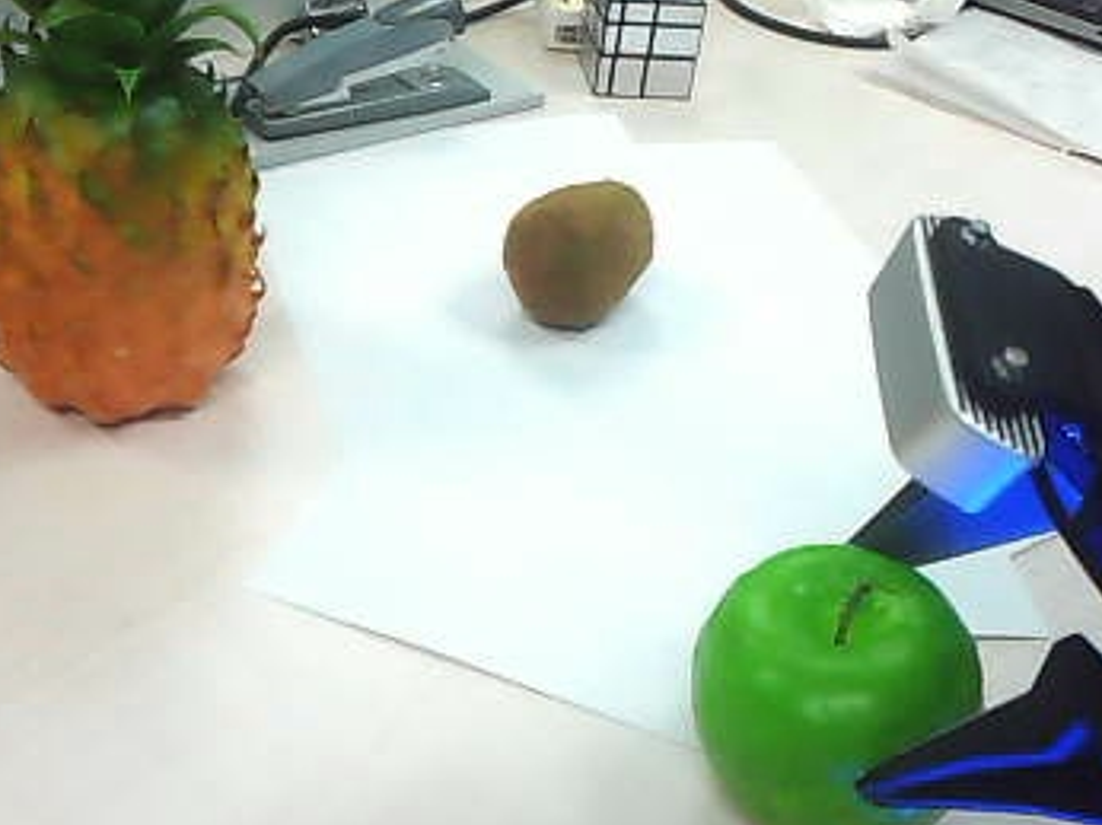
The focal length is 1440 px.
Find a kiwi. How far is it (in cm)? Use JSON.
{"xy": [578, 243], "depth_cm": 58.7}
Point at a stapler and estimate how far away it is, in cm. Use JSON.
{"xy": [371, 68], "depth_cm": 73.7}
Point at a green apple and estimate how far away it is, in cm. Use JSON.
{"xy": [832, 657], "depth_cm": 37.9}
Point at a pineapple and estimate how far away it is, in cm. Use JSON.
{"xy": [109, 195], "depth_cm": 46.9}
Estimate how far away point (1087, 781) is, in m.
0.341
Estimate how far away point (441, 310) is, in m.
0.614
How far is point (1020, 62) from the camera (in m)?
0.931
